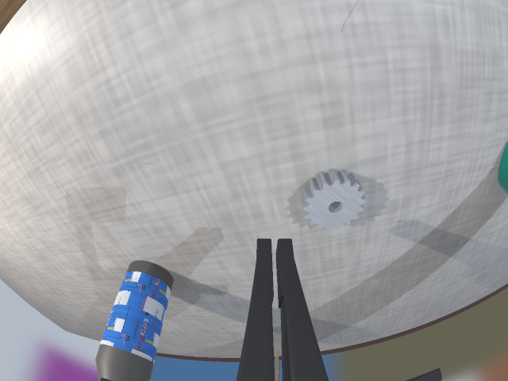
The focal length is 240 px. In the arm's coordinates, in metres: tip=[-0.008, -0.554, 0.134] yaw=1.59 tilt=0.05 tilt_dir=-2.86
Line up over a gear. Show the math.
Gear: pixel (329, 194)
Spot straight below the gripper: (270, 184)
Gap right in the picture: about 0.038 m
Gap up in the picture: about 0.003 m
Picture right, in the arm's axes = (cos(yaw), sin(yaw)) = (cos(1.59), sin(1.59)) = (-0.019, 1.000)
Picture up, in the arm's axes = (-sin(yaw), cos(yaw)) = (-1.000, -0.019)
Move = gap right * picture right + gap up * picture up = 0.038 * (-0.019, 1.000) + 0.003 * (-1.000, -0.019) = (-0.004, 0.038) m
New position = tip + move = (-0.008, -0.554) + (-0.004, 0.038) = (-0.012, -0.516) m
Distance to move = sqrt((-0.004)^2 + 0.038^2) = 0.038 m
Lined up before the move (within 0.02 m)? 0.038 >= 0.02, so no
